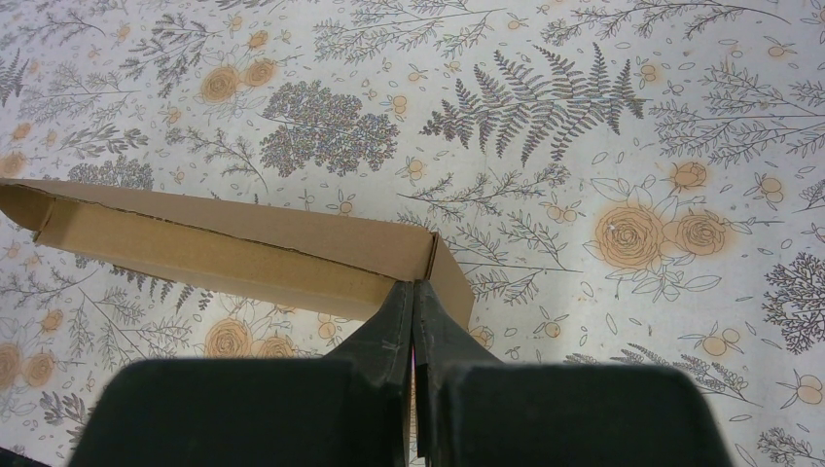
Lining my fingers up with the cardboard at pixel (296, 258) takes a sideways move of 0.048 m to the left.
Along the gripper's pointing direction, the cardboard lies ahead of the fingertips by 0.021 m.
